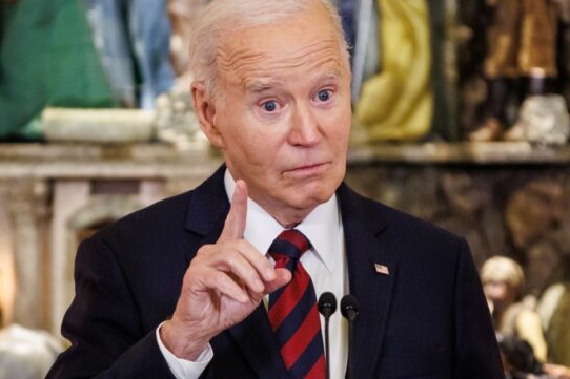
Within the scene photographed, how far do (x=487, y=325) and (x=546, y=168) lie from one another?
47.8 feet

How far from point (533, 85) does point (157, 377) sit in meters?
15.4

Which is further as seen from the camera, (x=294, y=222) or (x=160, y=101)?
(x=160, y=101)

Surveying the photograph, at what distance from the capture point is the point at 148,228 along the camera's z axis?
210 inches

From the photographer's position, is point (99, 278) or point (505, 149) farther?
point (505, 149)

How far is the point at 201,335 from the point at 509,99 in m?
15.6

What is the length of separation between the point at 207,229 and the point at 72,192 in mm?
14039

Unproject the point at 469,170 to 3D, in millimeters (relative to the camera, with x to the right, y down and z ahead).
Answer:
(1197, -123, 19898)

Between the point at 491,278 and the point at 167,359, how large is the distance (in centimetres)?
1380

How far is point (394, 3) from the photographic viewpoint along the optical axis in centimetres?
1944

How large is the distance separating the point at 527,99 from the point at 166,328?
50.3 feet

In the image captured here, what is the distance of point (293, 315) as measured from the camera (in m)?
5.03

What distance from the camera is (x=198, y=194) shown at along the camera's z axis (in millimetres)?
5423

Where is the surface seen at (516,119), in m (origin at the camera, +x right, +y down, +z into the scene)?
(1.50, -0.46, 19.90)

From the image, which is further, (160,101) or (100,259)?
(160,101)

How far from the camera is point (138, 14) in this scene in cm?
1929

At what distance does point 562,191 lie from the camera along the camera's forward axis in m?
19.7

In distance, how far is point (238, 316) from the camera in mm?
4359

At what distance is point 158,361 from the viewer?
4.52 meters

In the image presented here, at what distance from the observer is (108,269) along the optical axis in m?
5.16

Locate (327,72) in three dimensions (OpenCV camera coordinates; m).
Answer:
(0.07, -0.19, 4.93)
